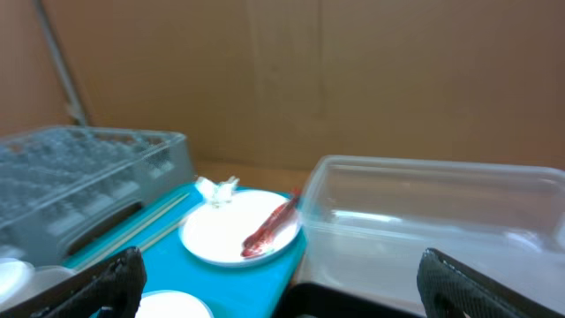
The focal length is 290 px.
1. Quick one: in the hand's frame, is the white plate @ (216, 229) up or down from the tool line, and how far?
down by 229 millimetres
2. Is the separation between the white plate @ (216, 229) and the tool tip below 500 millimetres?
yes
